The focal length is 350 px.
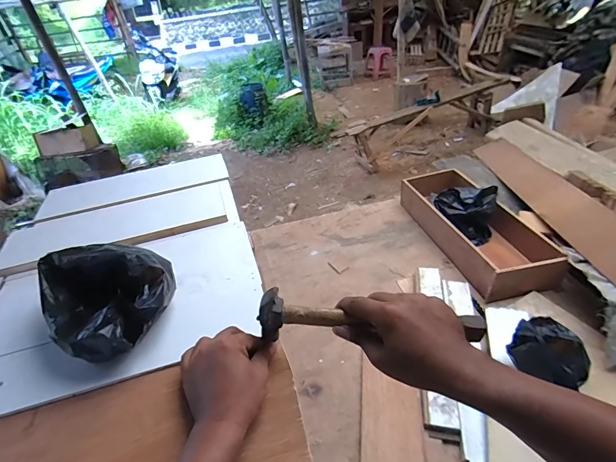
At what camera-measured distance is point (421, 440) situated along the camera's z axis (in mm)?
758

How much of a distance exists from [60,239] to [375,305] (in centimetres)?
62.3

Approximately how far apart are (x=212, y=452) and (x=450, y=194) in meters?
1.132

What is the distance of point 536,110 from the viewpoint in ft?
5.984

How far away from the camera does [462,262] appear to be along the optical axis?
111.7 cm

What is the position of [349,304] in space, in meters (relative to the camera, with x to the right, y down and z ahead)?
(0.045, 0.084, 0.404)

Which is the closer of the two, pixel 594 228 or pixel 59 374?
pixel 59 374

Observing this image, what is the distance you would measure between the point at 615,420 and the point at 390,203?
3.939 ft

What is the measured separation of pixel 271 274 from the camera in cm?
121.9

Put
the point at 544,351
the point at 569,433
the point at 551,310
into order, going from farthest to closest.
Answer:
1. the point at 551,310
2. the point at 544,351
3. the point at 569,433

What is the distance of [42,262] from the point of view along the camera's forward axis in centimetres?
48.7

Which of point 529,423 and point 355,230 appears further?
point 355,230

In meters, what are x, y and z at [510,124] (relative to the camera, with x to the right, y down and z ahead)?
(0.941, -0.500, 1.741)

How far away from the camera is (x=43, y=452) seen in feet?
1.220

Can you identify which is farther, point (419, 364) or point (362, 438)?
point (362, 438)

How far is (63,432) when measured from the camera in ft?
1.276

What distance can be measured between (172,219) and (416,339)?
532 millimetres

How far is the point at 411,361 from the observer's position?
357 mm

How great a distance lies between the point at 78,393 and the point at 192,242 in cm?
30.0

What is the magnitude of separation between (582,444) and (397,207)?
3.828ft

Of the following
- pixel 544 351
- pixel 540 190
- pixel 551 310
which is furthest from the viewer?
pixel 540 190

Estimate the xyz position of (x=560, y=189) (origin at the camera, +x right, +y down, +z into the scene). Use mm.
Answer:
(810, -133, 1213)

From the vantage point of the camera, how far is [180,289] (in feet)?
1.806
